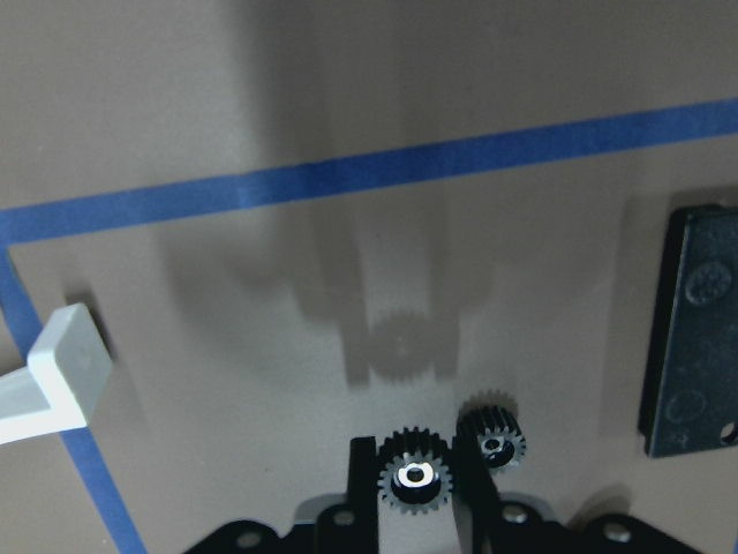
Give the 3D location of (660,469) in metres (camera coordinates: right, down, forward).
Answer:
(0.109, 0.072, 0.201)

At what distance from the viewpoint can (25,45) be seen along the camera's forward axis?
0.407 ft

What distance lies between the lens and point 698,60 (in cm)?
13.9

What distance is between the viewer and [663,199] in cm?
15.4

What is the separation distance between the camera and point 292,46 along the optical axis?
0.129 metres

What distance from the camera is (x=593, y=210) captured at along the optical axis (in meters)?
0.154

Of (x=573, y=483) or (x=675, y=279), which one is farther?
(x=573, y=483)

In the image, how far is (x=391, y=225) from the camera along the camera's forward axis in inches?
5.93

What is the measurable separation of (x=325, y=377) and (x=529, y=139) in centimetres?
9.4

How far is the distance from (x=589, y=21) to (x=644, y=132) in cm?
3.4

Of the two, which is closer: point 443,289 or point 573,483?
point 443,289

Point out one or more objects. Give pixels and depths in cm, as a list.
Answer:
- small black bearing gear (415, 474): 13.9 cm

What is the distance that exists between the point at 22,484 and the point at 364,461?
12.5 centimetres

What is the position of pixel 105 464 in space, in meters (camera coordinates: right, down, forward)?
(-0.089, 0.062, 0.178)

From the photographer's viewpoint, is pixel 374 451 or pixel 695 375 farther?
pixel 695 375

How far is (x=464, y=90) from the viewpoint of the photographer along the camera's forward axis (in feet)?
0.450

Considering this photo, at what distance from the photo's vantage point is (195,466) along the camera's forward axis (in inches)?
7.13

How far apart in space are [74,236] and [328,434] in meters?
0.098
